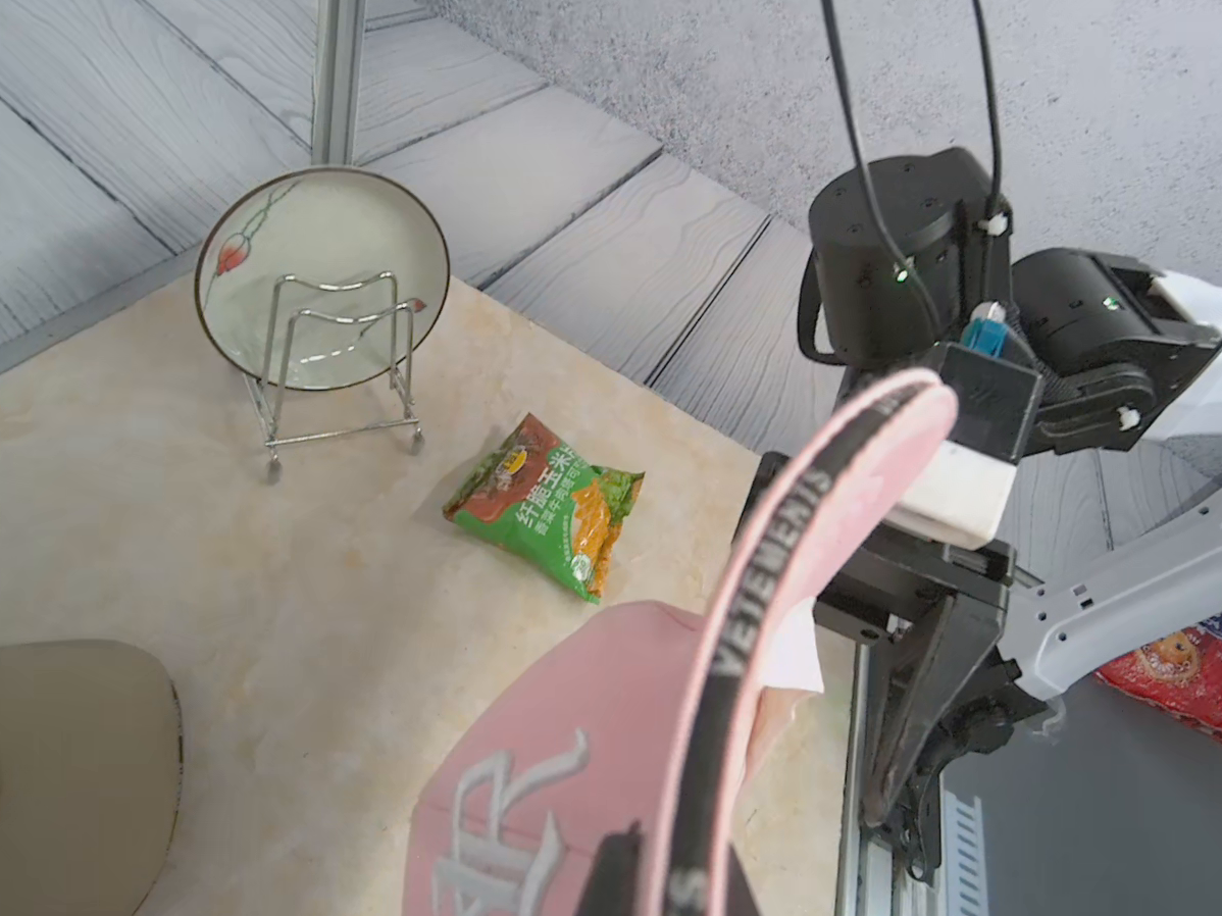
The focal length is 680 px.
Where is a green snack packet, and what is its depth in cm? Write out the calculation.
Pixel: (536, 499)
Endpoints: (482, 460), (617, 538)
Size in pixels = sqrt((617 - 482)^2 + (538 - 460)^2) = 156 px
True size: about 12.7 cm
Depth = focal length * true size / size in pixels = 680 * 12.7 / 156 = 55.4 cm
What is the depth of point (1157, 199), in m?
0.596
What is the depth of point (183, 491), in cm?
48.1
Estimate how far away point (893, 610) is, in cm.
27.6
